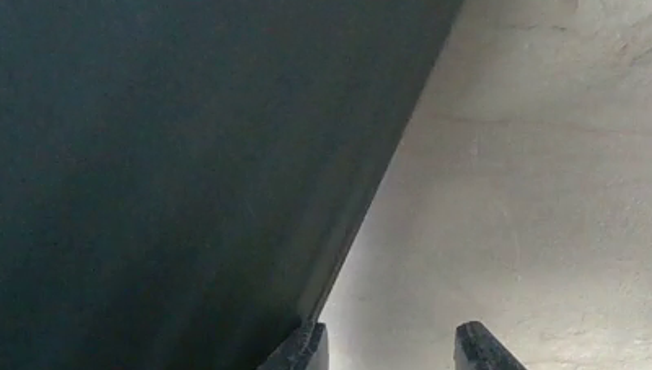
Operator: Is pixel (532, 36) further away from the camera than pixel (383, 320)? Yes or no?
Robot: no
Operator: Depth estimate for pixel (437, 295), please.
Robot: 24.7 cm
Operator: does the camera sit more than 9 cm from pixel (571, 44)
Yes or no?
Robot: yes
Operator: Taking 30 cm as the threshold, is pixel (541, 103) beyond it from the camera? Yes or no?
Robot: no
